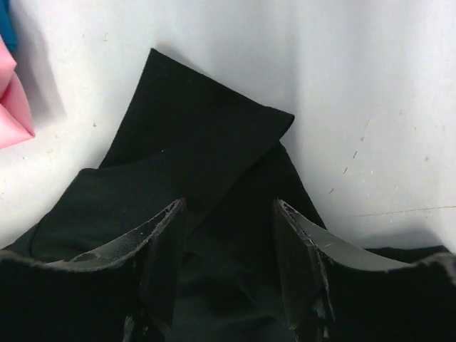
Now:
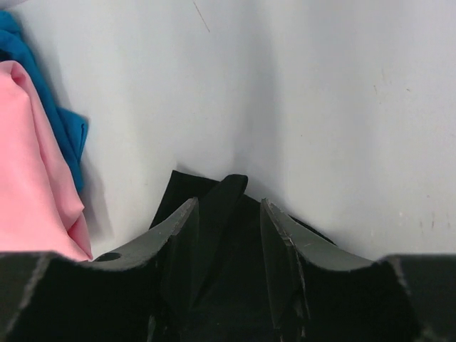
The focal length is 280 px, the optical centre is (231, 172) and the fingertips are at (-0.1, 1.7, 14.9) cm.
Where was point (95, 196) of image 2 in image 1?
[35, 59]
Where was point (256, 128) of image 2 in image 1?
out of view
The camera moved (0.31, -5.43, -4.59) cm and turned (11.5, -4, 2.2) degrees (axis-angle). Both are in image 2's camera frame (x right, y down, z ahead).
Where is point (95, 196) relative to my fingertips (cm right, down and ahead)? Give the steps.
Same point in image 1: (35, 59)
Lens distortion: small
With the camera's turn undone = (35, 59) rotated by (-11.5, 4, -2.2) degrees = (69, 130)
Disparity in y = 130 - 196 = -66 px
Pixels from centre = 130 - 172 = -42 px
Depth = (focal length * move down - pixels from centre * move ahead) / disparity = (280 * (-5.43) - (-42) * (-4.59)) / (-66) = (-1520.4 - 192.78) / (-66) = -1713.18 / (-66) = 26.0 cm
Right of the camera = (x - centre x) * depth / focal length = (95 - 231) * 26.0 / 280 = -12.6 cm
Down from the camera = (y - centre y) * depth / focal length = (196 - 172) * 26.0 / 280 = 2.2 cm
From the fingertips = (right, down, depth) - fingertips = (-12.6, 2.2, 26.0) - (-0.1, 1.7, 14.9) = (-12.5, 0.5, 11.1) cm
Is that point where the fingertips would close? no
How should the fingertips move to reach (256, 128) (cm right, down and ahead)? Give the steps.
Same point in image 1: out of view, so can't triangulate
Depth ≈ 20.9 cm
Right of the camera = (x - centre x) * depth / focal length = (256 - 231) * 20.9 / 280 = 1.9 cm
Down from the camera = (y - centre y) * depth / focal length = (128 - 172) * 20.9 / 280 = -3.3 cm
From the fingertips = (right, down, depth) - fingertips = (1.9, -3.3, 20.9) - (-0.1, 1.7, 14.9) = (2.0, -5.0, 6.0) cm
Is that point where the fingertips would close? no
